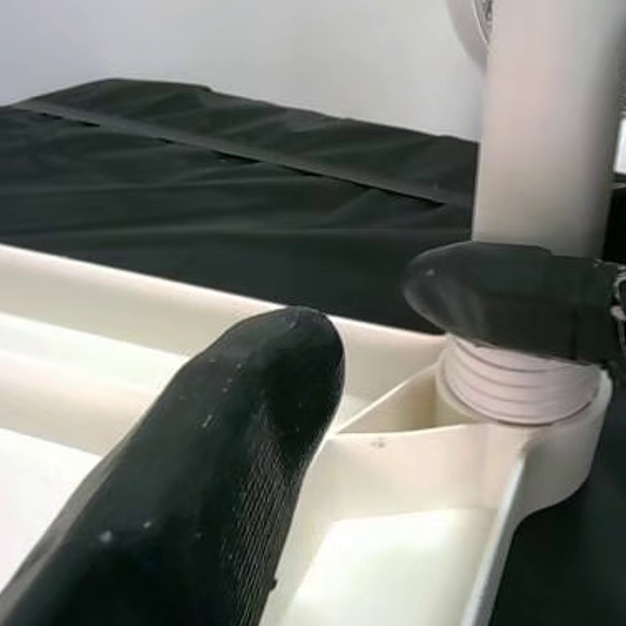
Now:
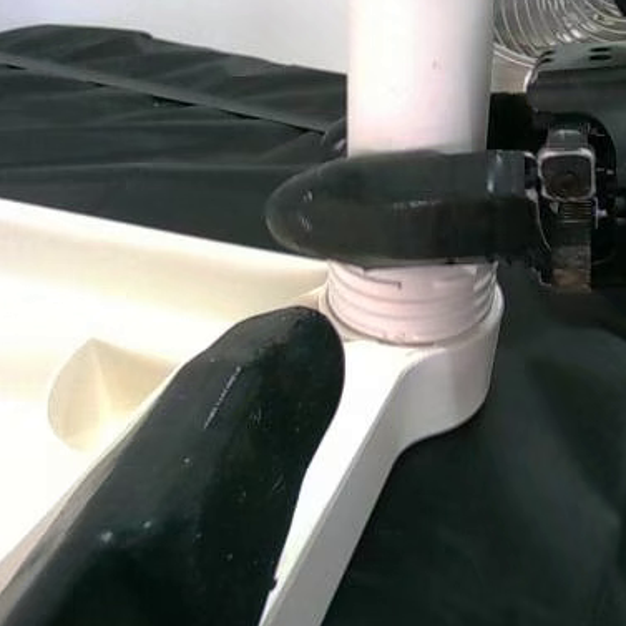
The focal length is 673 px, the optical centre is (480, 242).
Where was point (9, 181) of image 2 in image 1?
[92, 243]
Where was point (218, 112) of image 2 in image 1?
[282, 169]
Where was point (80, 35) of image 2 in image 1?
[145, 91]
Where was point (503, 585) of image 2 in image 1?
out of view
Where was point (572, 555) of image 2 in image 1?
out of view
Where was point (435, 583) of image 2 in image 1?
out of view
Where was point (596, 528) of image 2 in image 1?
out of view
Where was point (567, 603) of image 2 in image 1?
out of view
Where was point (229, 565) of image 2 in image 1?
on the gripper
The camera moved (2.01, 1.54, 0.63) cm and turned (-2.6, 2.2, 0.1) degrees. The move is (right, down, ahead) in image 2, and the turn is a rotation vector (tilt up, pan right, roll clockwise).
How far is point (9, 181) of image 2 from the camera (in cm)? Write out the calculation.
Match in image 1: (92, 243)
Lens distortion: too large to triangulate
Estimated depth ≈ 32.3 cm
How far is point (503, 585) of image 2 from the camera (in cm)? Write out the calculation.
Match in image 1: out of view, so can't triangulate
Estimated depth ≈ 17.1 cm
